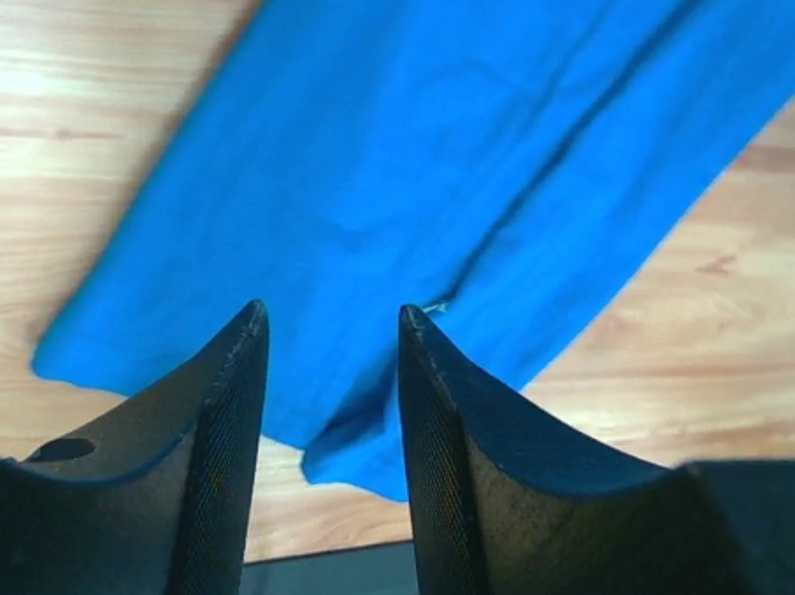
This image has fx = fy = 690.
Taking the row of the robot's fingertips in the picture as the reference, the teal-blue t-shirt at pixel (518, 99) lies above it.
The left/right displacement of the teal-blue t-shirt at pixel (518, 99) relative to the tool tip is 0.072 m right.
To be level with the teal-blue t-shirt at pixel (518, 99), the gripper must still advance 0.133 m.
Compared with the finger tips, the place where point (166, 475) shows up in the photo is lower.
